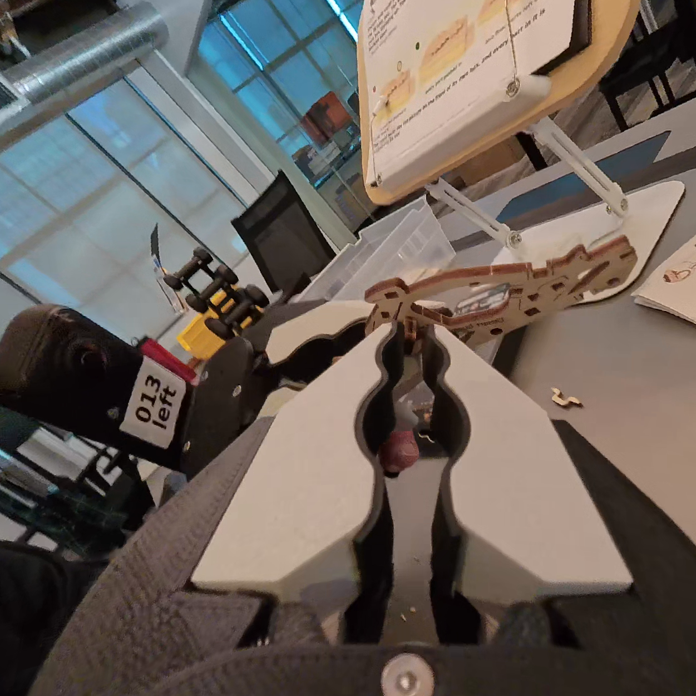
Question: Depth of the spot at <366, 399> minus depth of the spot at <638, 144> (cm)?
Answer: -42.6cm

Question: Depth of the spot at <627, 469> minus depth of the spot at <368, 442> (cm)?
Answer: 13.6cm

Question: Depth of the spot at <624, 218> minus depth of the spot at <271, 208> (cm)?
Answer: -150.4cm

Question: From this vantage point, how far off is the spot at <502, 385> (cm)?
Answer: 10.0cm

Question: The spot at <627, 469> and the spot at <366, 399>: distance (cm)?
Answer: 21.1cm

